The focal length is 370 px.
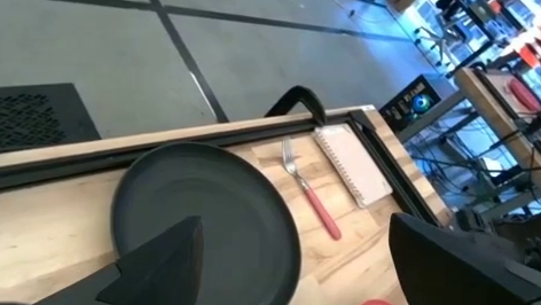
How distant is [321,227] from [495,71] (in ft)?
7.286

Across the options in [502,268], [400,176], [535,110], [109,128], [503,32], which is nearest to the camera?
[502,268]

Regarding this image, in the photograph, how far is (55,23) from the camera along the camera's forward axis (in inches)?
67.21

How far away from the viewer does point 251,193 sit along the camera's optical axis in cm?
53.5

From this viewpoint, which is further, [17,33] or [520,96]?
[520,96]

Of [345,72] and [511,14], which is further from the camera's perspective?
[511,14]

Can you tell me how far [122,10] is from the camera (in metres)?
2.032

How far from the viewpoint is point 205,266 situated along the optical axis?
17.53 inches

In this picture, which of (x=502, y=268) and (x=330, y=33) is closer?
(x=502, y=268)

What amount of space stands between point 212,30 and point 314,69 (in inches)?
36.24

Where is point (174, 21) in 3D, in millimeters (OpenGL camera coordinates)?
(-581, 794, -2264)

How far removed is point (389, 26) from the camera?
16.377 ft

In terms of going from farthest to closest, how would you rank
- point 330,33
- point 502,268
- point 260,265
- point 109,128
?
point 330,33
point 109,128
point 260,265
point 502,268

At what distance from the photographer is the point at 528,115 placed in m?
2.008

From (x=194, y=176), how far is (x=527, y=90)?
2.669m

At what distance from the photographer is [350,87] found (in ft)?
10.482

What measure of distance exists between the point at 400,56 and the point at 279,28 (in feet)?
6.823

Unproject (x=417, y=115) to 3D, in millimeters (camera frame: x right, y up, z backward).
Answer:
(1066, 268, -2720)

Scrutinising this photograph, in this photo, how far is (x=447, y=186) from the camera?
282.7 cm

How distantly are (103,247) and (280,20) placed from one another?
303.8 cm

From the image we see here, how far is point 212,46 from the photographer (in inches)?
92.49

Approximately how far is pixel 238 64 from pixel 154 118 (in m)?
0.863

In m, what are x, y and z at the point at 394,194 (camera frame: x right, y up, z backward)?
(0.266, -0.090, -0.798)
